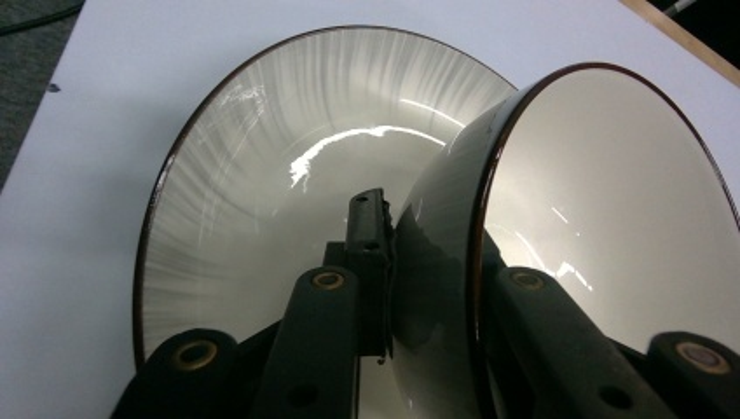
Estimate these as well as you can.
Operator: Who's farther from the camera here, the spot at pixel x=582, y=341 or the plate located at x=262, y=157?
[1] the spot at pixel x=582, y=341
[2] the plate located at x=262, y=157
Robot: [2] the plate located at x=262, y=157
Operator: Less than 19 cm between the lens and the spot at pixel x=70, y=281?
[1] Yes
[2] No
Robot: [1] Yes
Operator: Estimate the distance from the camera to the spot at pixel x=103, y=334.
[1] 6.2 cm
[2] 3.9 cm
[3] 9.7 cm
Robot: [3] 9.7 cm
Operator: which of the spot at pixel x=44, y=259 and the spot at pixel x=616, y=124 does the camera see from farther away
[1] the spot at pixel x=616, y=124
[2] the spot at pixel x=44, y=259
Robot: [1] the spot at pixel x=616, y=124
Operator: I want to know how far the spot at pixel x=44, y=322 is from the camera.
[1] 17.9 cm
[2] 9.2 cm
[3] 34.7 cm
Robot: [2] 9.2 cm
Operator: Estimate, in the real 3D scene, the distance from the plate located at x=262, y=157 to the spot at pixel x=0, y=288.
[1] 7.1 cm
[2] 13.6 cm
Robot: [1] 7.1 cm
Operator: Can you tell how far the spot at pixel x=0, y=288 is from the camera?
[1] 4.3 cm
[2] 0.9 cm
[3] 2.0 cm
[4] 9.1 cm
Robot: [4] 9.1 cm
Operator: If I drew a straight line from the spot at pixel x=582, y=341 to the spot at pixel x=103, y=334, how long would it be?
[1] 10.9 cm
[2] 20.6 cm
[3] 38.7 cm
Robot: [1] 10.9 cm
